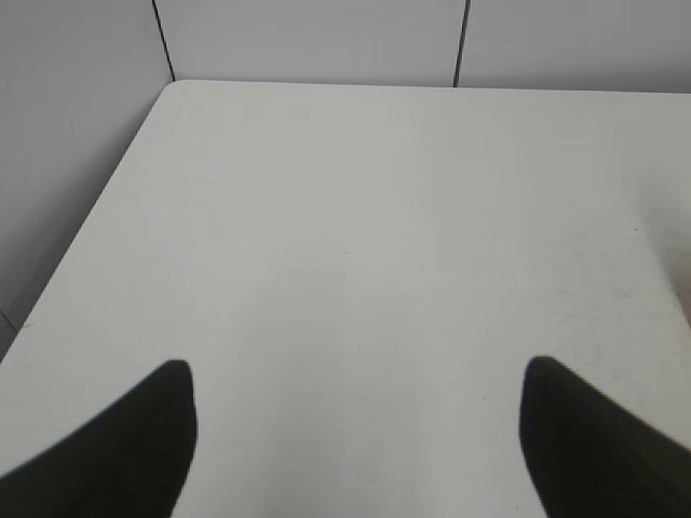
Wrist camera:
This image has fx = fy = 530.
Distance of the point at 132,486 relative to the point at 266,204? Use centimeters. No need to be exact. 47 cm
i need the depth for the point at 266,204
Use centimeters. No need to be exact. 55 cm
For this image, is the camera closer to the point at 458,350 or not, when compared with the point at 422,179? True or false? true
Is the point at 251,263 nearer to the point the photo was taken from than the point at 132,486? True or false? false
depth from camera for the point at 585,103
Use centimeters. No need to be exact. 68 cm
